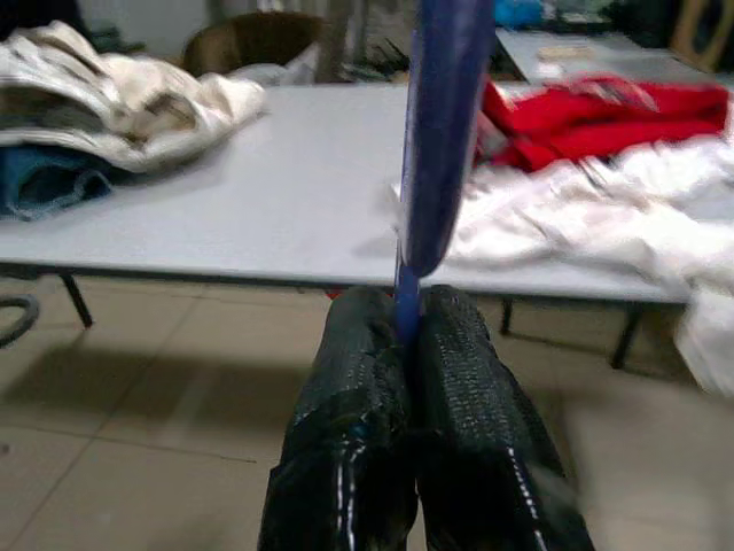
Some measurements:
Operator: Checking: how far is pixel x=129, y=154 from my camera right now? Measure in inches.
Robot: Maybe 21.9 inches.
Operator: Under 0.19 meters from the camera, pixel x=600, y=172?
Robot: No.
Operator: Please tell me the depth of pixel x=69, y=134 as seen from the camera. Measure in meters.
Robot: Pixel x=69, y=134 sits about 0.539 meters away.
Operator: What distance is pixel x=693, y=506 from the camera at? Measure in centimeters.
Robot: 90.4 centimeters, roughly.
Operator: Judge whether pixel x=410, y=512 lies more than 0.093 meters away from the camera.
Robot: No.
